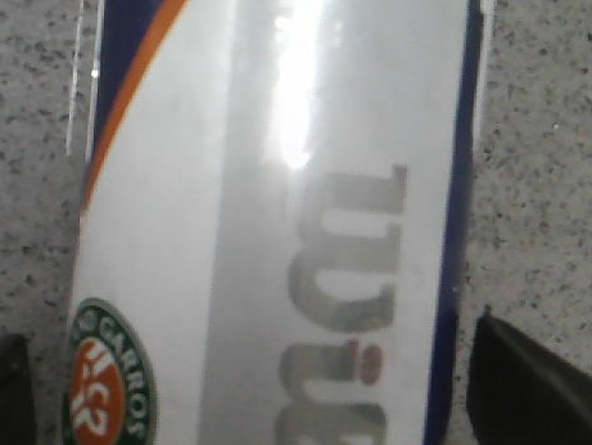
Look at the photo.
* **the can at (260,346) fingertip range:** 0.038 metres
